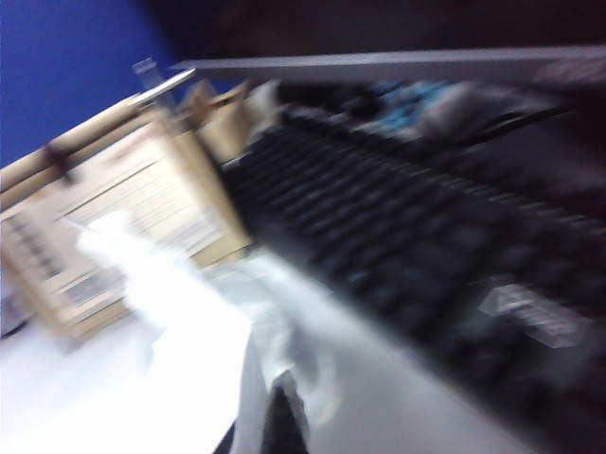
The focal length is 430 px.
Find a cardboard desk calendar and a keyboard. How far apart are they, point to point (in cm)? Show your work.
Cardboard desk calendar: at (125, 160), depth ≈ 34.5 cm
Keyboard: at (480, 270), depth ≈ 24.0 cm
Offset in the image plane ≈ 25.3 cm
Depth offset = 34.5 - 24.0 = 10.5 cm
Distance = √(offset in the image plane² + depth offset²) = √(25.3² + 10.5²) = 27.4 cm
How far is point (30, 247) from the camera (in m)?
0.362
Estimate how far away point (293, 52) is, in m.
0.264
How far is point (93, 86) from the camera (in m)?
0.530
